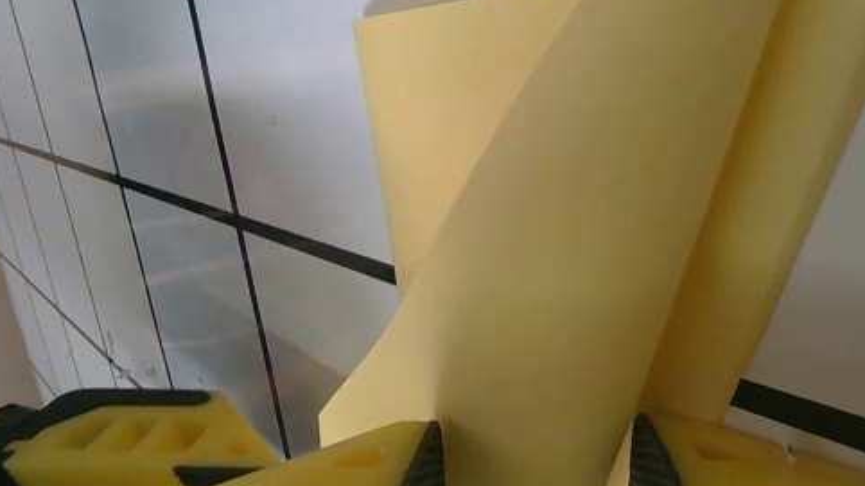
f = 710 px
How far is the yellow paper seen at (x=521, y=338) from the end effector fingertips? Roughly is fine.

2 centimeters

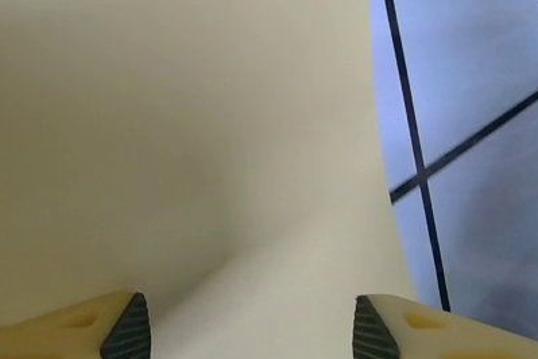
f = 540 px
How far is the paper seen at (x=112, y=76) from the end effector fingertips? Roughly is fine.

5 centimeters

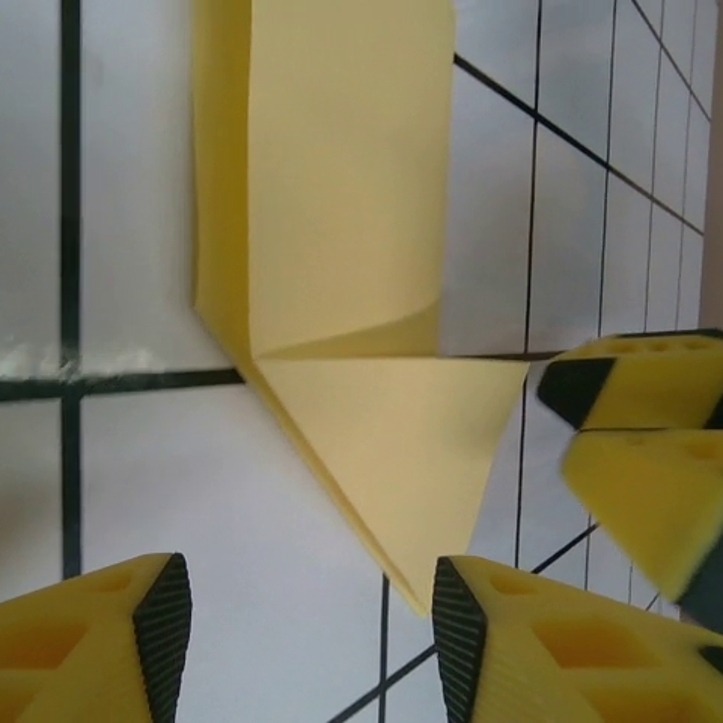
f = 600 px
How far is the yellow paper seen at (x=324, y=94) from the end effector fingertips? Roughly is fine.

11 centimeters

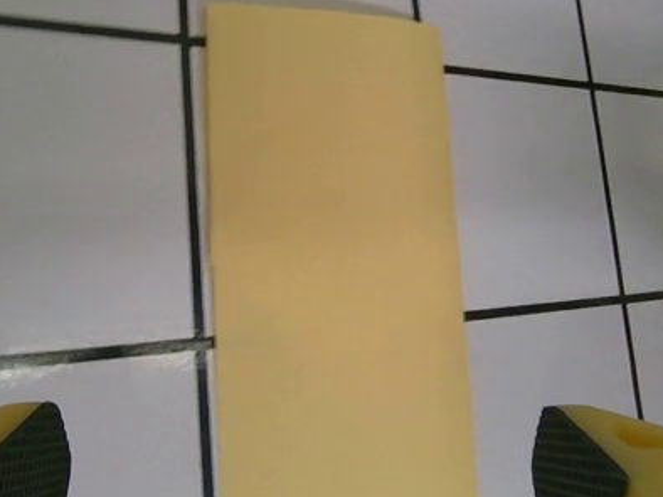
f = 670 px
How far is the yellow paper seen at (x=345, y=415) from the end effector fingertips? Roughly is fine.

14 centimeters

